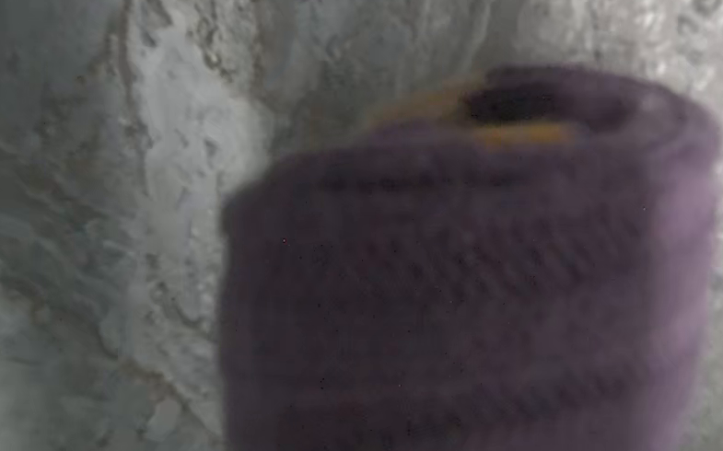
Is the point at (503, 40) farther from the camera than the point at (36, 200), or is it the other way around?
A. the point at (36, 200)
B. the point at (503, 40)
A.
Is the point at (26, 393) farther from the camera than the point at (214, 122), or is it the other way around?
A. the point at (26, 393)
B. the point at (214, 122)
A.
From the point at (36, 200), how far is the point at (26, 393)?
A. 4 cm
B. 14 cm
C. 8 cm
A.
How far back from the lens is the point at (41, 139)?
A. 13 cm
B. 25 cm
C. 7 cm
A.
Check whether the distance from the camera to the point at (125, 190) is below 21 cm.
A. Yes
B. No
A.
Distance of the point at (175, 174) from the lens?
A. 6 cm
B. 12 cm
B.
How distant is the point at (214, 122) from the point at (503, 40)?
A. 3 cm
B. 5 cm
B.
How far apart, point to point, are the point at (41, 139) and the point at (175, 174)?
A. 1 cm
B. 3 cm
B.
